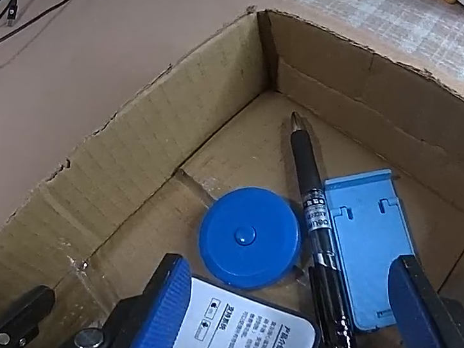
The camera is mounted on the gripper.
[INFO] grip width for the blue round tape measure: 5.0 centimetres
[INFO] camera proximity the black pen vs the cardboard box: the black pen
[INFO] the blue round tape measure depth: 18.5 centimetres
